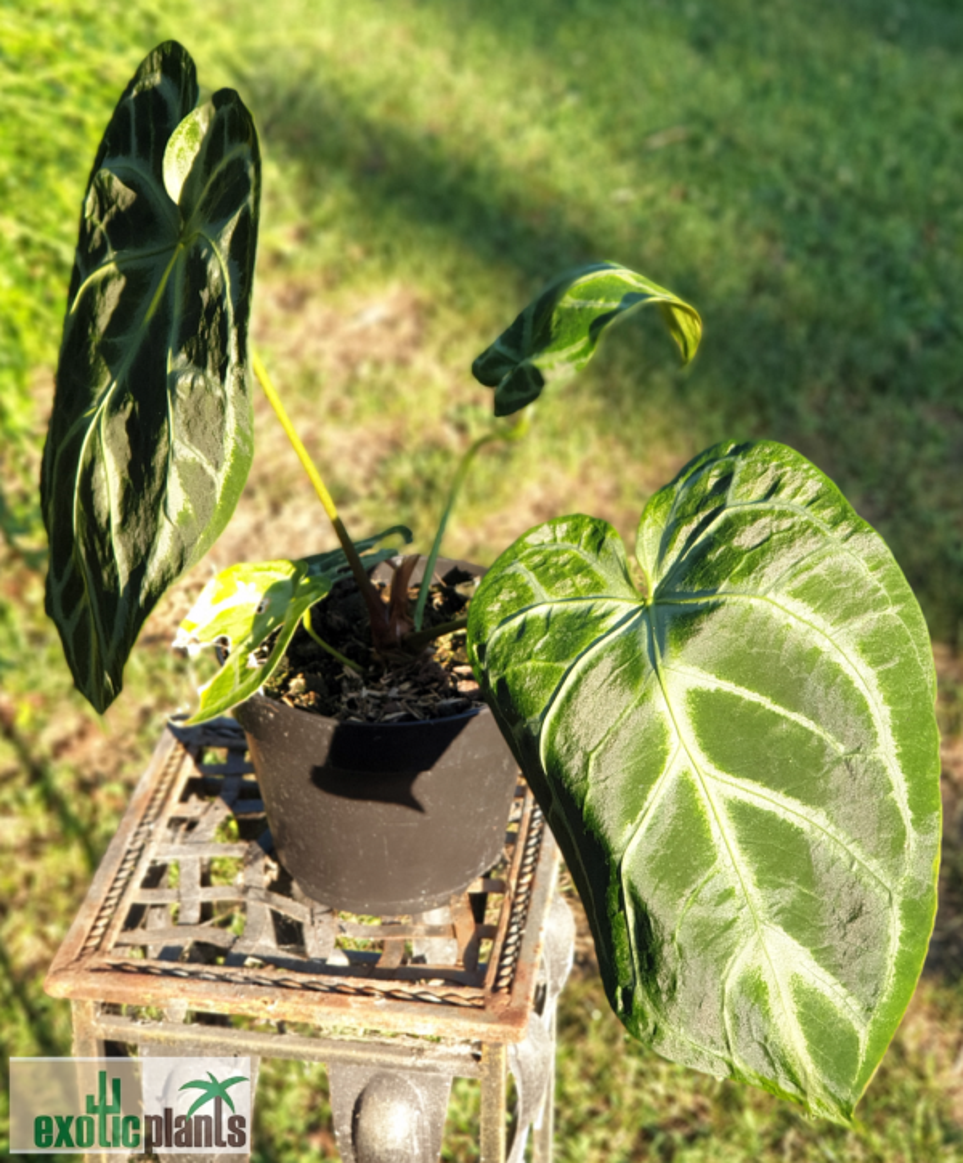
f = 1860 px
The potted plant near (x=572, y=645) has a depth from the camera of 32.2 inches.
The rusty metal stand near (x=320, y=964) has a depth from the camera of 38.3 inches.
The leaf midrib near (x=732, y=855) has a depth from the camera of 30.7 inches.
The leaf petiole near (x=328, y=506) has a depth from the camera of 37.7 inches.
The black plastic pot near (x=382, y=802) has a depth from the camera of 37.5 inches.
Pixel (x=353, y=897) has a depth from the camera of 39.3 inches.
